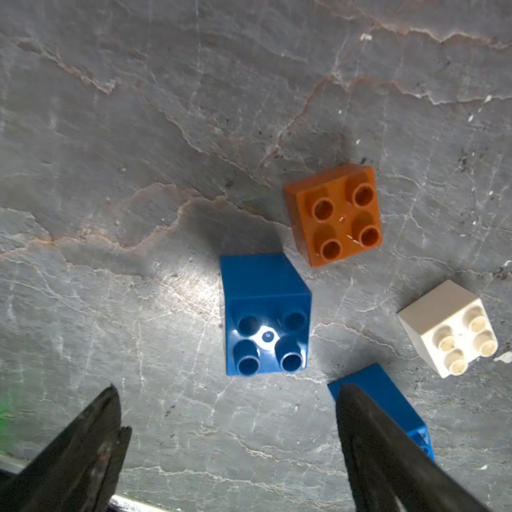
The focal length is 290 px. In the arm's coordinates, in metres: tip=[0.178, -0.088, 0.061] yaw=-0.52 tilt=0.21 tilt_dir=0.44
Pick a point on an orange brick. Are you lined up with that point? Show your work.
Orange brick: pixel (332, 214)
Going straight down, the gripper lands at: (219, 320)
Offset right in the image ≈ 0.041 m
Offset up in the image ≈ 0.055 m
Image right, in the arm's axes = (cos(yaw), sin(yaw)) = (cos(-0.52), sin(-0.52)) = (0.868, -0.497)
Image up, in the arm's axes = (-sin(yaw), cos(yaw)) = (0.497, 0.868)
Move = offset right × image right + offset up × image up = 0.041 × (0.868, -0.497) + 0.055 × (0.497, 0.868) = (0.063, 0.027) m
Target = tip + move = (0.178, -0.088) + (0.063, 0.027) = (0.241, -0.061) m
Length of the move = √(0.063² + 0.027²) = 0.069 m
Lined up (within 0.02 m)? 0.069 ≥ 0.02, so no
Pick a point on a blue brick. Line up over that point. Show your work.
Blue brick: pixel (266, 314)
Going straight down, the gripper lands at: (219, 320)
Offset right in the image ≈ 0.013 m
Offset up in the image ≈ 0.025 m
Image right, in the arm's axes = (cos(yaw), sin(yaw)) = (cos(-0.52), sin(-0.52)) = (0.868, -0.497)
Image up, in the arm's axes = (-sin(yaw), cos(yaw)) = (0.497, 0.868)
Move = offset right × image right + offset up × image up = 0.013 × (0.868, -0.497) + 0.025 × (0.497, 0.868) = (0.024, 0.015) m
Target = tip + move = (0.178, -0.088) + (0.024, 0.015) = (0.202, -0.073) m
Length of the move = √(0.024² + 0.015²) = 0.028 m
Lined up before the move (within 0.02 m)? 0.028 ≥ 0.02, so no
